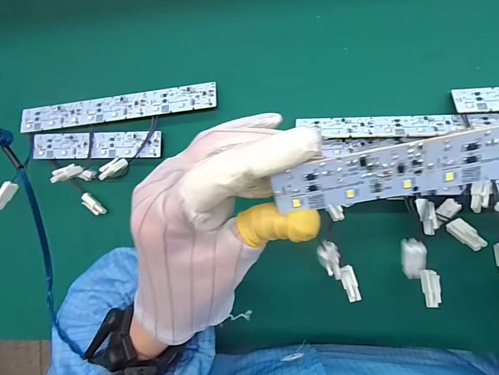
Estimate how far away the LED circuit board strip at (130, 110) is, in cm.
32.3
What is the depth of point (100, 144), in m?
0.326
